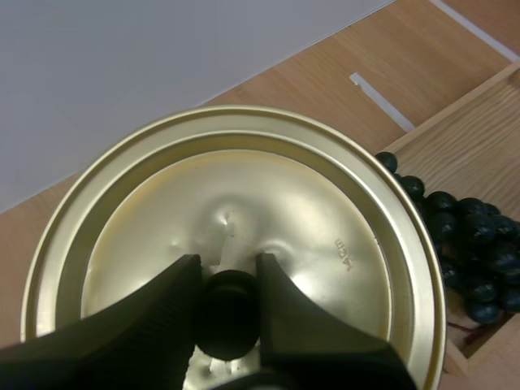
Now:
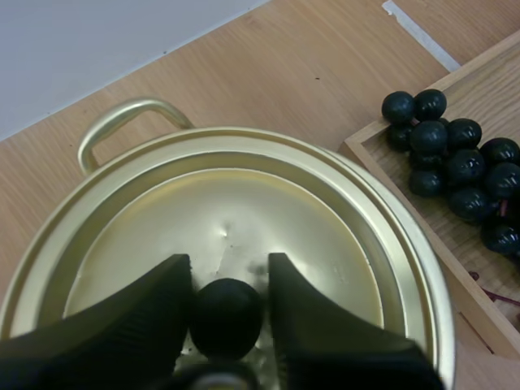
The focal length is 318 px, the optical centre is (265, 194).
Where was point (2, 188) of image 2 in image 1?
[32, 236]
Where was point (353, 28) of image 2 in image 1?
[326, 96]
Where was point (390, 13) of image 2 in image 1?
[356, 83]
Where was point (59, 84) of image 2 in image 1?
[82, 147]
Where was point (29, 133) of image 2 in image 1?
[56, 188]
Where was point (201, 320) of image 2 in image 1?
moved
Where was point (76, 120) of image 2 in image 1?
hidden
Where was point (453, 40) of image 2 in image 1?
[409, 105]
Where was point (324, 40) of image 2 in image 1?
[302, 107]
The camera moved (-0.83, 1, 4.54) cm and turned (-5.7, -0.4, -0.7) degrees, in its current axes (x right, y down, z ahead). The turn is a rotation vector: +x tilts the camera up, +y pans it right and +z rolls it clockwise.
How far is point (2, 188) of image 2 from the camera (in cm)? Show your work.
Match in image 1: (32, 236)
Lens distortion: small
Corrected for the turn = (32, 236) rotated by (5.7, 0.4, 0.7) degrees = (37, 201)
Parallax in x = 37 − 2 = 35 px
Pixels from centre = 37 − 265 = -228 px
Depth = (focal length × move right − pixels from centre × move ahead) / parallax = (318 × (-0.83) − (-228) × 4.54) / 35 = (-263.94 − (-1035.12)) / 35 = 771.18 / 35 = 22.0 cm
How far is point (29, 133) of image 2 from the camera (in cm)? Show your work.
Match in image 1: (56, 188)
Lens distortion: small
Corrected for the turn = (56, 188) rotated by (5.7, 0.4, 0.7) degrees = (58, 154)
Parallax in x = 58 − 29 = 29 px
Pixels from centre = 58 − 265 = -207 px
Depth = (focal length × move right − pixels from centre × move ahead) / parallax = (318 × (-0.83) − (-207) × 4.54) / 29 = (-263.94 − (-939.78)) / 29 = 675.84 / 29 = 23.3 cm
